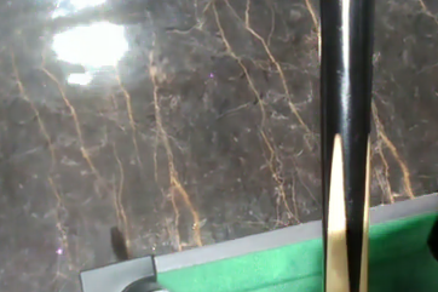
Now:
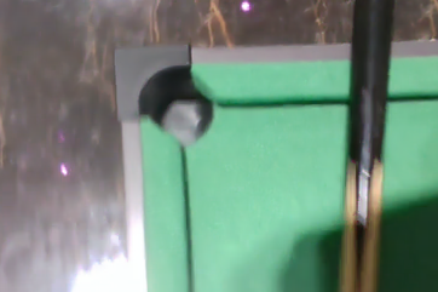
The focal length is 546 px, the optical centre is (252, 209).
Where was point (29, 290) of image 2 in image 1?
out of view
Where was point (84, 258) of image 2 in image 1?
out of view
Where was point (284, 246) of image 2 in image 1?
out of view
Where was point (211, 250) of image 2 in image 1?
out of view
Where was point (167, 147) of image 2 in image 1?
out of view
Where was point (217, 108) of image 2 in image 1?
out of view
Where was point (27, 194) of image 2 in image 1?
out of view
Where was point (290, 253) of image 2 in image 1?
out of view
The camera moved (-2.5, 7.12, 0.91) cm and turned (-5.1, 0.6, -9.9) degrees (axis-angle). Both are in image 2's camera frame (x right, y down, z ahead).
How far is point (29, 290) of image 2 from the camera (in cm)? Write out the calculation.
Same point in image 1: out of view, so can't triangulate
Estimated depth ≈ 32.8 cm
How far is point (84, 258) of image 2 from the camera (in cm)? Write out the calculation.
Same point in image 1: out of view, so can't triangulate
Estimated depth ≈ 33.2 cm
